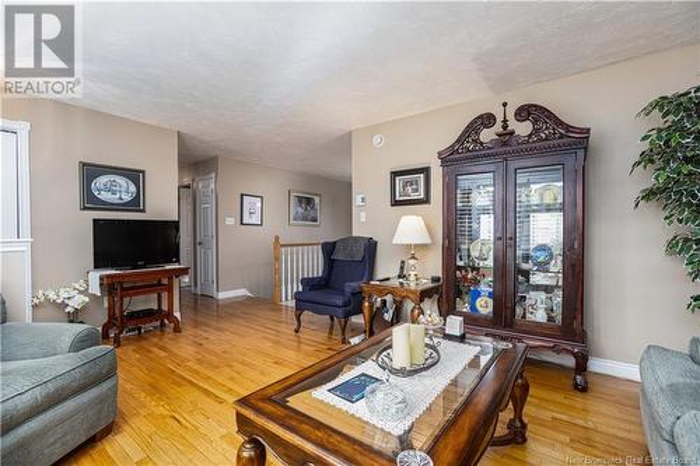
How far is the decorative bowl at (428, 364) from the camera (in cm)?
140.8
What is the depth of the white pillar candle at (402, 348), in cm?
134.0
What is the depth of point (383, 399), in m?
1.021
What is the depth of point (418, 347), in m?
1.390
